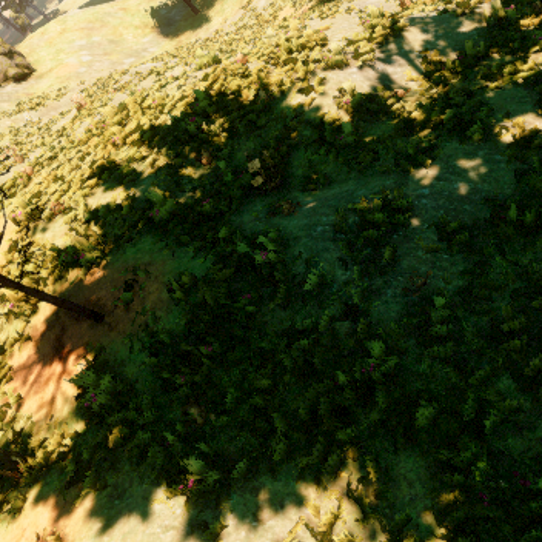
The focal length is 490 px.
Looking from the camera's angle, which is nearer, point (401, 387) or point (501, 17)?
point (401, 387)

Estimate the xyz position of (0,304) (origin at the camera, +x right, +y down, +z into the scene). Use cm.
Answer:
(-513, 65, 1045)

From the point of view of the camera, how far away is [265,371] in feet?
21.4

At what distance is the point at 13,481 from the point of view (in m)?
7.82

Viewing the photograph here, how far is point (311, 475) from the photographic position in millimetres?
5833

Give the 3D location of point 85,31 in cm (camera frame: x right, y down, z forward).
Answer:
(-1389, -1845, 4085)

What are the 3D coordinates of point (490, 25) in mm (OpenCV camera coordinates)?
(4875, -5431, 10367)

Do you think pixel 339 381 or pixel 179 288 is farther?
pixel 179 288

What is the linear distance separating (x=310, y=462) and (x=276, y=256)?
273cm

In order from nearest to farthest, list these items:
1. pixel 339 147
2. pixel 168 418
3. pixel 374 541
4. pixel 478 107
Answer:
1. pixel 374 541
2. pixel 168 418
3. pixel 478 107
4. pixel 339 147

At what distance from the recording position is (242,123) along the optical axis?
10.1 metres

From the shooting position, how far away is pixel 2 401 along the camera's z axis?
9.23 m

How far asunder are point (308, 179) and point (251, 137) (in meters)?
1.85

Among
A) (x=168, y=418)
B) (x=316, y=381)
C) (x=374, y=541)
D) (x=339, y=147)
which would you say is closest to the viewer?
(x=374, y=541)

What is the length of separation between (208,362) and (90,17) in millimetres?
43333

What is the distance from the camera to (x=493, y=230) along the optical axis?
664 cm

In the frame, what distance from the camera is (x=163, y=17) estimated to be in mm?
41176

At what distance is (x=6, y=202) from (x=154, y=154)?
185 inches

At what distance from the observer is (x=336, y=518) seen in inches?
217

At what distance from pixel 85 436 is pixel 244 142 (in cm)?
590

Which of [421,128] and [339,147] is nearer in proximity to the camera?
[421,128]

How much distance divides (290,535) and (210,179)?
6.50m

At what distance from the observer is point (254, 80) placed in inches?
412
